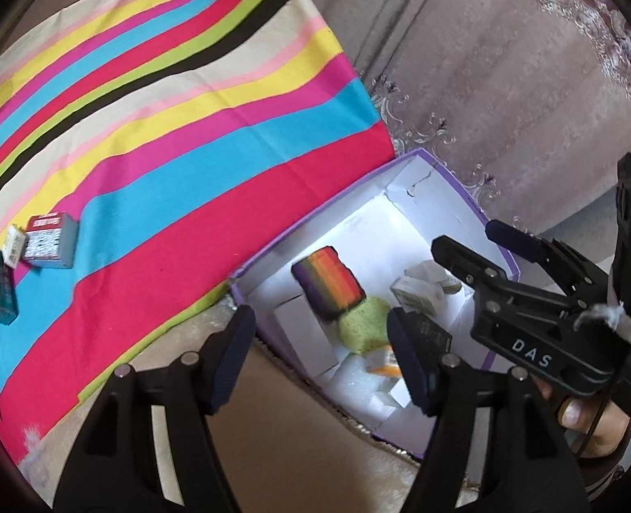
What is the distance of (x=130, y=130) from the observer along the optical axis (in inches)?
7.56

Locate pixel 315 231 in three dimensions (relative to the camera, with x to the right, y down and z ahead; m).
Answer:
(0.000, -0.027, 0.274)

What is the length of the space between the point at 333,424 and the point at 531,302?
13.8cm

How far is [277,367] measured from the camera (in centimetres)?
15.9

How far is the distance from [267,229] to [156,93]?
250mm

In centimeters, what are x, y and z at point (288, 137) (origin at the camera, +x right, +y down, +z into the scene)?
(-3.0, -12.7, 24.8)

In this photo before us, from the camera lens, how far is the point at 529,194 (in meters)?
0.637

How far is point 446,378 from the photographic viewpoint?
6.8cm

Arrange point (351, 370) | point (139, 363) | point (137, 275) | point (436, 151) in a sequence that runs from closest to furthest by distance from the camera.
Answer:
point (139, 363)
point (137, 275)
point (351, 370)
point (436, 151)

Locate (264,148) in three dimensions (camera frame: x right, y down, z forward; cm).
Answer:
(-5.2, -10.9, 23.3)

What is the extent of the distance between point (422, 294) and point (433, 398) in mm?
271

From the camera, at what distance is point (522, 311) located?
0.086m

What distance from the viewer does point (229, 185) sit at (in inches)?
8.12

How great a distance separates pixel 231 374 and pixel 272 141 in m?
0.226

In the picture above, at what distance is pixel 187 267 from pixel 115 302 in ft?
0.218

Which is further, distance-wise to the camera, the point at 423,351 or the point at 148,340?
the point at 148,340

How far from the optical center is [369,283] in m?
0.332

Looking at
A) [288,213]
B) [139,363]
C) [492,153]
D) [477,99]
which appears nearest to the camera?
[139,363]

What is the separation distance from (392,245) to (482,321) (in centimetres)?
28.2

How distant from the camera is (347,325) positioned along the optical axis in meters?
0.284

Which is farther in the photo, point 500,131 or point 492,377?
point 500,131

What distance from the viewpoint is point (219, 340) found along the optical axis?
8.9 cm

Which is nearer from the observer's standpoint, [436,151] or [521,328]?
[521,328]
